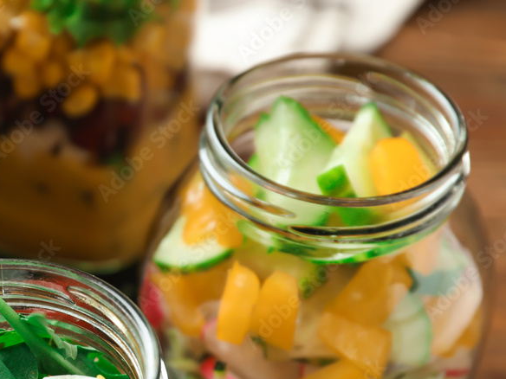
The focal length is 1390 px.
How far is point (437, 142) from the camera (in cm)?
43.8
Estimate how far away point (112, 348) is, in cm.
36.7
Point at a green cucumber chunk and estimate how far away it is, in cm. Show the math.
Location: (293, 157)
Edge pixels: (282, 96), (306, 223)
Size in pixels = √((306 − 282)² + (223 − 96)²) = 129 px
Real size ≈ 3.9 cm
Distance = focal length × real size ÷ size in pixels = 1390 × 3.9 ÷ 129 = 42.0 cm
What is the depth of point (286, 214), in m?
0.399
